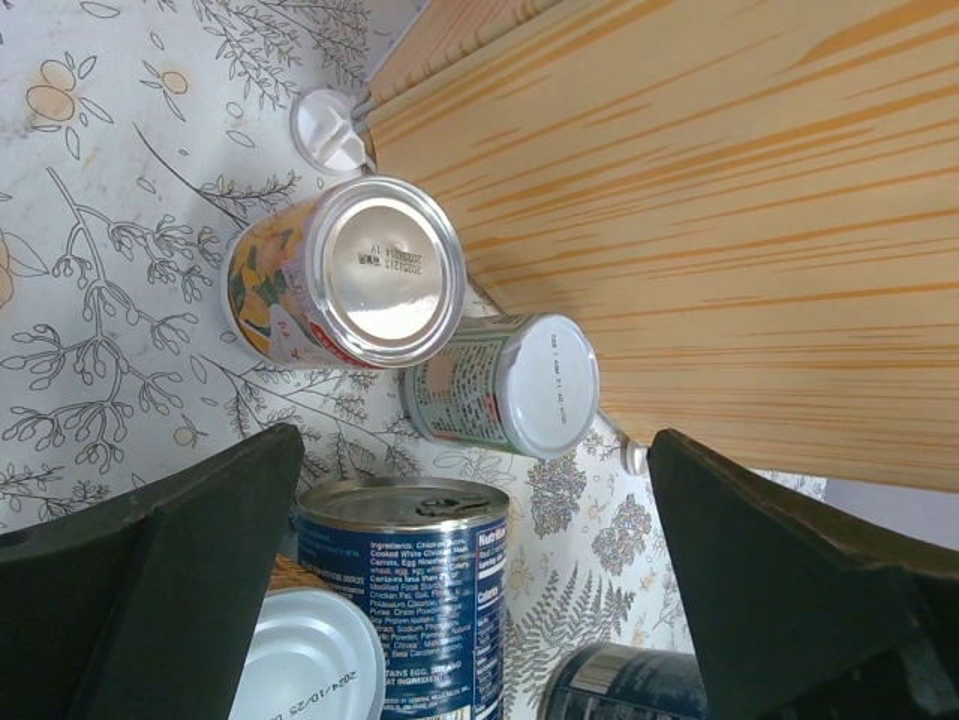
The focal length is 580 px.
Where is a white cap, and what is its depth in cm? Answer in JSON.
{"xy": [327, 143], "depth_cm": 24.7}
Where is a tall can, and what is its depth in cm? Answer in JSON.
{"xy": [511, 386], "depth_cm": 24.0}
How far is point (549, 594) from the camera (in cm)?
36.7
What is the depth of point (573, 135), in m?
0.200
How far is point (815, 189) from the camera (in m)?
0.179
